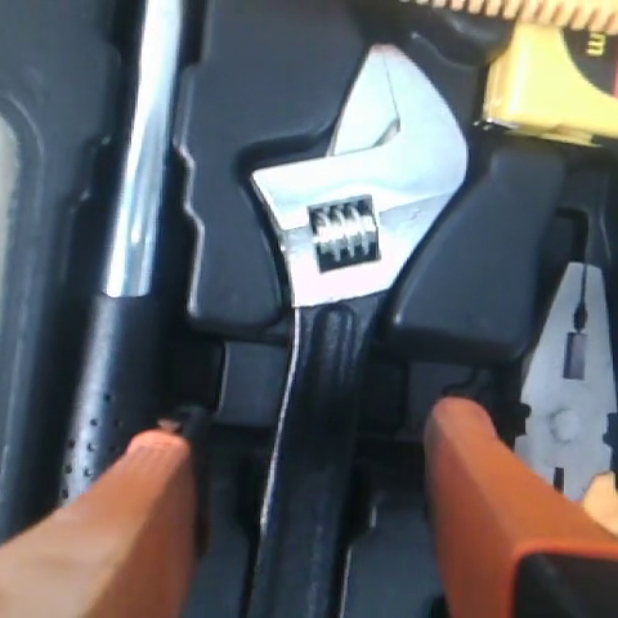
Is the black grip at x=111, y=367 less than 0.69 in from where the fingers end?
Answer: no
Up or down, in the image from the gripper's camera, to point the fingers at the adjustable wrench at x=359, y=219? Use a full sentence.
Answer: To aim directly at the adjustable wrench at x=359, y=219, the end effector must shift, in its own camera frame, up.
